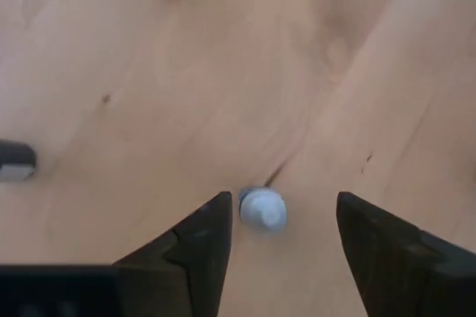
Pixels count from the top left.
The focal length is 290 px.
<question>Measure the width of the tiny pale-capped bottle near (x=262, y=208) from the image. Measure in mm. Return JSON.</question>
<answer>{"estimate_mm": 20}</answer>
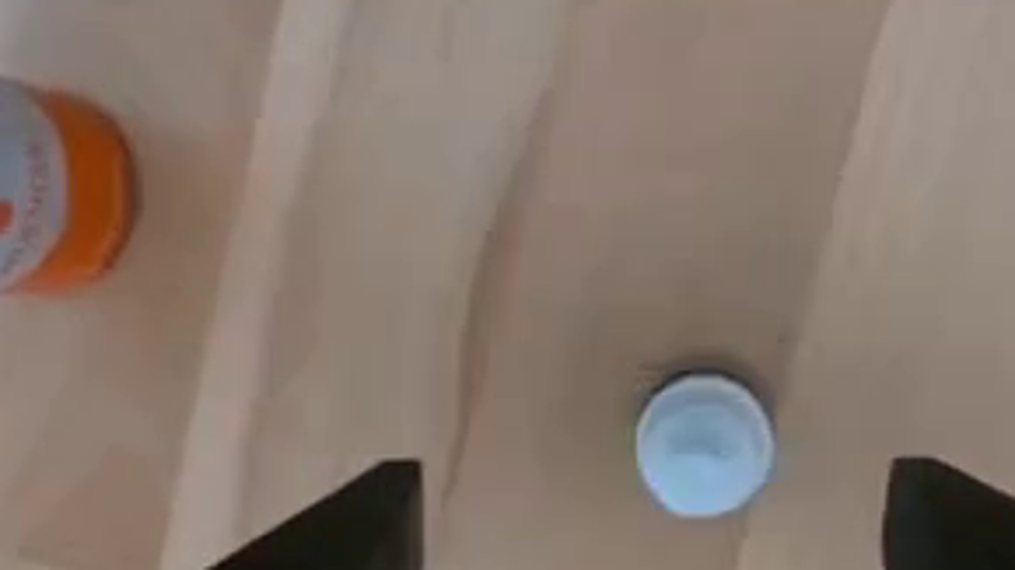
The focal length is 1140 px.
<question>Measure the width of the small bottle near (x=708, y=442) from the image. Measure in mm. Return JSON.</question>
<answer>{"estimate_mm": 20}</answer>
